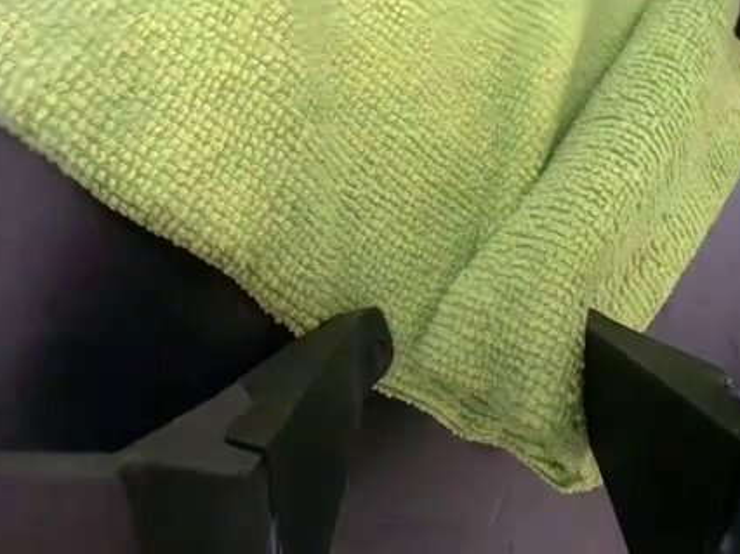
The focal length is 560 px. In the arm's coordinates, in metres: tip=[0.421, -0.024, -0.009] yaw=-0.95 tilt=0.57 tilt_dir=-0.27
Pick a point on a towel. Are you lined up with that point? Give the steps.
Towel: at (422, 118)
Going straight down, the gripper lands at: (461, 344)
Gap right in the image ~ -0.010 m
Gap up in the image ~ 0.043 m
Image right, in the arm's axes = (cos(yaw), sin(yaw)) = (cos(-0.95), sin(-0.95)) = (0.582, -0.813)
Image up, in the arm's axes = (-sin(yaw), cos(yaw)) = (0.813, 0.582)
Move = gap right * image right + gap up * image up = -0.010 * (0.582, -0.813) + 0.043 * (0.813, 0.582) = (0.029, 0.033) m
Goal = tip + move = (0.421, -0.024) + (0.029, 0.033) = (0.450, 0.009) m
Length of the move = sqrt(0.029**2 + 0.033**2) = 0.044 m
Lined up (within 0.02 m)? 0.044 >= 0.02, so no
